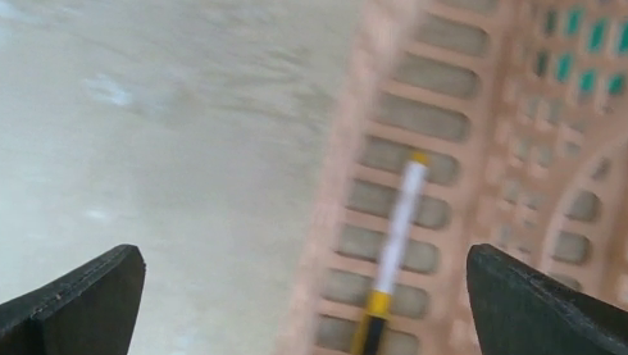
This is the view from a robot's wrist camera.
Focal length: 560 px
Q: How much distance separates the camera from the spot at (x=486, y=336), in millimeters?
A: Roughly 135 millimeters
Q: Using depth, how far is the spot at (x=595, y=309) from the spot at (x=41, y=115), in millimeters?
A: Roughly 265 millimeters
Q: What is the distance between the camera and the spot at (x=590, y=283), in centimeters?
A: Roughly 29.2 centimeters
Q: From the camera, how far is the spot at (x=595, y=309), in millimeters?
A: Roughly 98 millimeters
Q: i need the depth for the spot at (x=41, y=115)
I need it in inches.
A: Roughly 10.9 inches
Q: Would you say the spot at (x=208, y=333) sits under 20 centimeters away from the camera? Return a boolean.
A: False
